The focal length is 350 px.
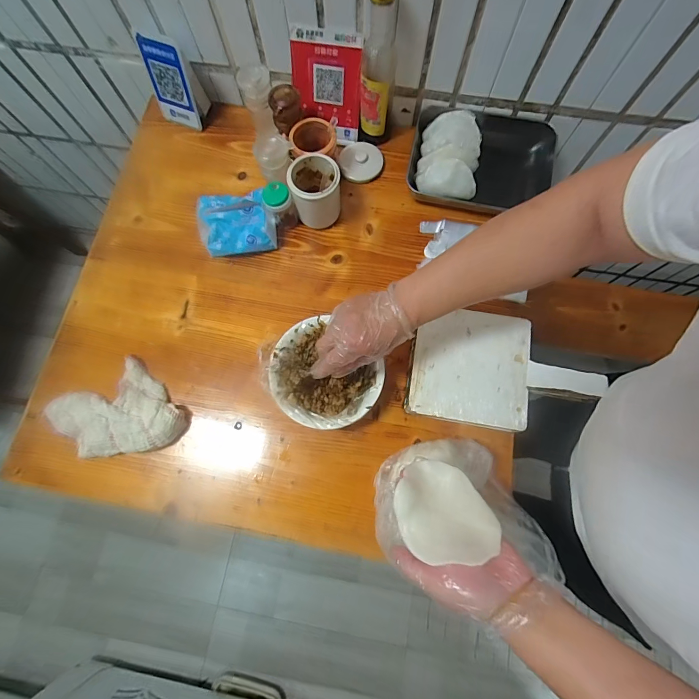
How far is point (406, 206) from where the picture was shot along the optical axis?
0.669 meters

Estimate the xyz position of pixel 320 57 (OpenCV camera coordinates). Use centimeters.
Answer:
(-5.0, -49.1, 59.4)

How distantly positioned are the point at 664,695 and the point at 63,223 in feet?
6.238

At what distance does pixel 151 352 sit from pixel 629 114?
0.932 m

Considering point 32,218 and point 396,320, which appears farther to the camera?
point 32,218

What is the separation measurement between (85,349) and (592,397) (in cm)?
83.6

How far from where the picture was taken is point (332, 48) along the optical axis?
1.906ft

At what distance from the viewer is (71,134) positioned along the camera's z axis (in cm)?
91.4

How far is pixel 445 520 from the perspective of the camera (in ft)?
1.209

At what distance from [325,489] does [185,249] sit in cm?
49.1

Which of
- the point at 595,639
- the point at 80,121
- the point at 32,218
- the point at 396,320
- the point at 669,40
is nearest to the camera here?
the point at 595,639

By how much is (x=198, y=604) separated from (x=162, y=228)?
1.114m

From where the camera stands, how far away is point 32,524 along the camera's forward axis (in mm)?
1175

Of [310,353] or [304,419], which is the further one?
[310,353]

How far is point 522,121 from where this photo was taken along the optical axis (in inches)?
25.68

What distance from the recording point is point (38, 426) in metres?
0.576

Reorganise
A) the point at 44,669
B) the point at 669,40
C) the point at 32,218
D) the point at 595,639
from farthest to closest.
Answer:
1. the point at 32,218
2. the point at 44,669
3. the point at 669,40
4. the point at 595,639

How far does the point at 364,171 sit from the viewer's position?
26.53 inches

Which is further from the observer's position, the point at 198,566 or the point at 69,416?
the point at 198,566

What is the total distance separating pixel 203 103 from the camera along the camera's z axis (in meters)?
0.694

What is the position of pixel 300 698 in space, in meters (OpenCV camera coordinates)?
(-0.140, 0.989, 1.002)

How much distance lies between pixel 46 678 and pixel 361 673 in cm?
90.9

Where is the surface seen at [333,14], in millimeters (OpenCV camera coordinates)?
(-24, -515, 544)
